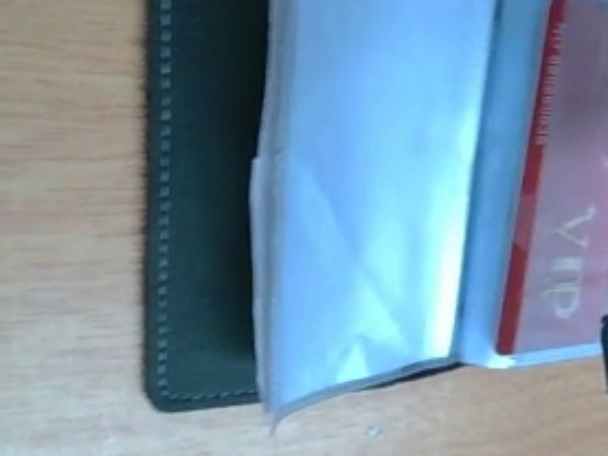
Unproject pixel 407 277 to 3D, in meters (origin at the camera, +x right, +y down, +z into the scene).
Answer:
(0.023, 0.011, 0.188)

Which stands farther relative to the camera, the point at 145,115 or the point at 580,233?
the point at 580,233

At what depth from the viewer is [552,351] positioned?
0.21 metres

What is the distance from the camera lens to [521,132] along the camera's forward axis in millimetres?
191

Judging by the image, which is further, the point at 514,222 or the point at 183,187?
the point at 514,222

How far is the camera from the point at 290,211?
173 mm

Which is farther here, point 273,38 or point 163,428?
point 163,428

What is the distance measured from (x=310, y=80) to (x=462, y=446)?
0.11 meters

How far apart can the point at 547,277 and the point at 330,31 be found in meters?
0.08

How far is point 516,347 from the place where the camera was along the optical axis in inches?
8.05

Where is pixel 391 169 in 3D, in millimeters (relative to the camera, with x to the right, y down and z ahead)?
(18, -12, 179)

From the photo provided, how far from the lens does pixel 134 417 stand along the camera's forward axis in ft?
0.61

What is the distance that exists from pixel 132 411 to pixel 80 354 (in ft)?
0.06

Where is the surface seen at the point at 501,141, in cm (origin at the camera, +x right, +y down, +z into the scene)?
(4.4, -2.0, 19.1)

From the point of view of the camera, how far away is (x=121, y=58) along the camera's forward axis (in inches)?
6.53

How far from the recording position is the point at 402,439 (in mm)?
219

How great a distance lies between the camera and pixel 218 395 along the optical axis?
7.52 inches

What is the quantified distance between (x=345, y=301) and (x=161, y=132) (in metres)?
0.05

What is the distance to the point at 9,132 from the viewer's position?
0.532ft

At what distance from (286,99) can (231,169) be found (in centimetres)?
2.0
